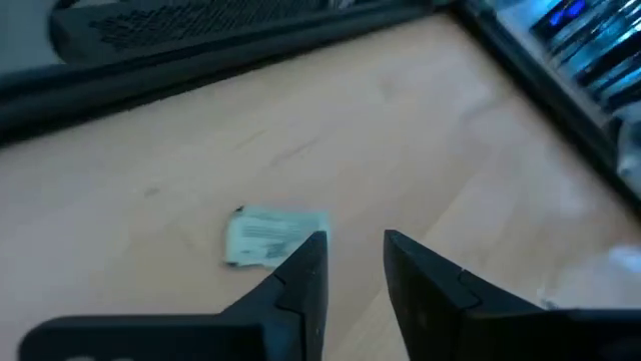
Q: How far back is the point at x=477, y=16 relative to the point at x=75, y=93, as seen by the camera, in mm? Just the number.
A: 251
Q: How far back is the point at x=529, y=278 relative to the point at x=218, y=85, as seen by the camera, in mm? Just the number.
A: 47
Q: How far back is the point at x=578, y=218 relative to the point at x=18, y=105, as seen by the camera, in mm? Just the number.
A: 177
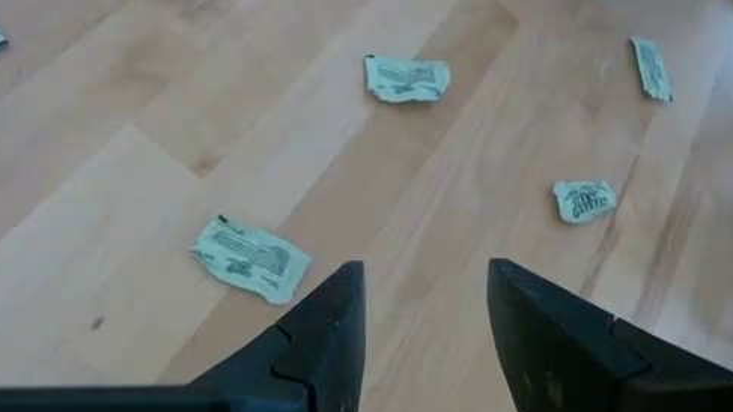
Q: How far back is the point at x=533, y=193 relative to the point at x=79, y=188, as seen by the camera, in mm? Just the number.
A: 101
Q: How far back is the point at x=584, y=128 relative to the point at x=143, y=367, as seen by the camera, in mm? Just the number.
A: 141
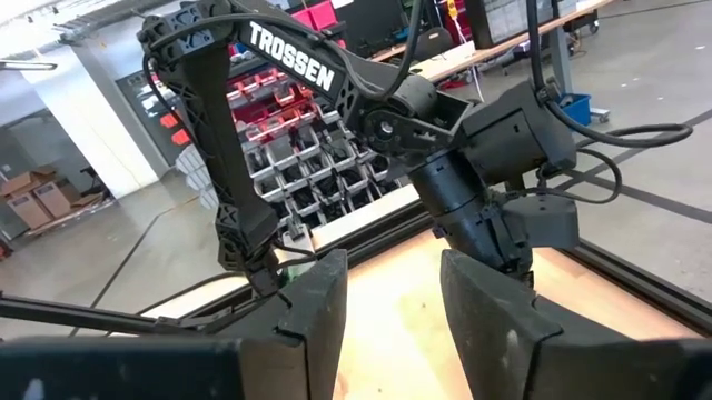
Q: How far back is the point at x=612, y=89 relative to the point at x=650, y=216, as seen by the camera, in mm? Just the number.
A: 1328
Q: How far back is the point at x=166, y=269 relative to the point at x=327, y=27, as seen by the camera, in mm? Just the number.
A: 891
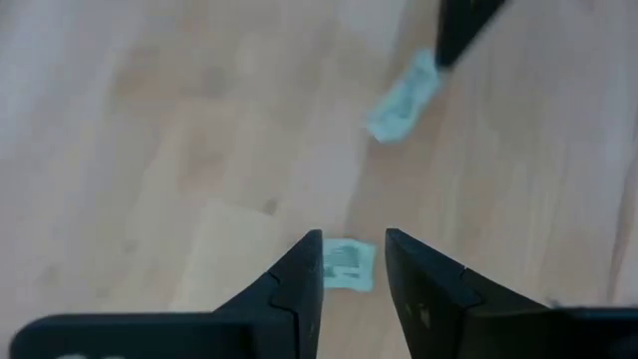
Q: How far back is the point at x=390, y=24 relative to the point at x=107, y=257, as seen by the camera, in mm? Just the number.
A: 34
